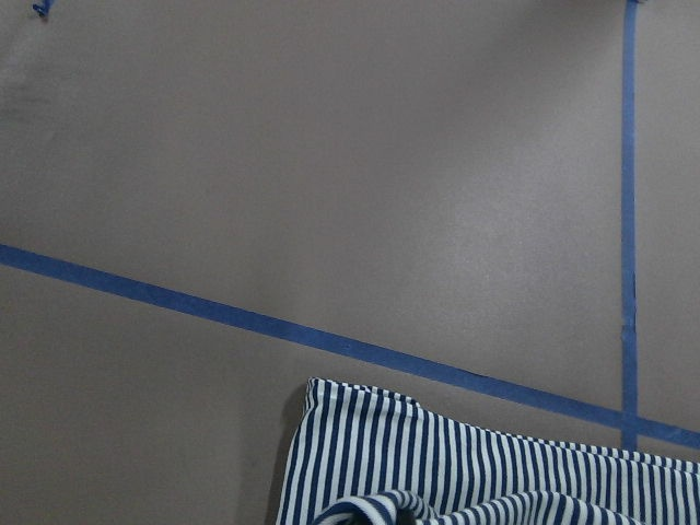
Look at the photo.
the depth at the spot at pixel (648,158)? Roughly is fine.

36 centimetres.

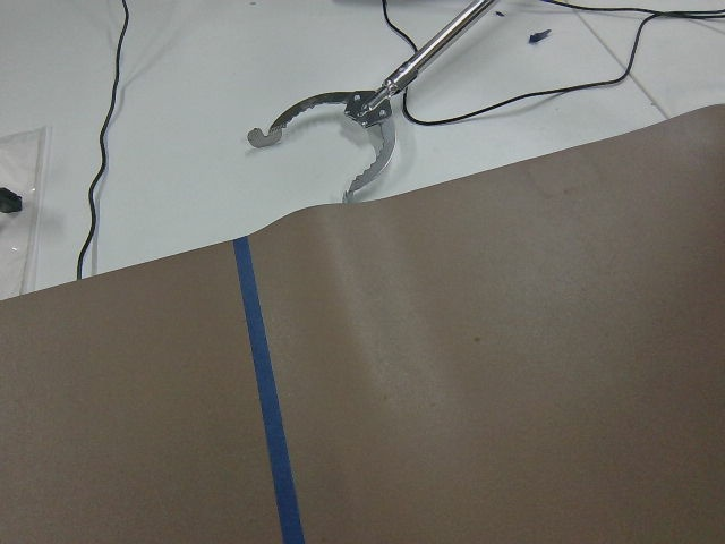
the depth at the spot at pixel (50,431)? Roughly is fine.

29 centimetres.

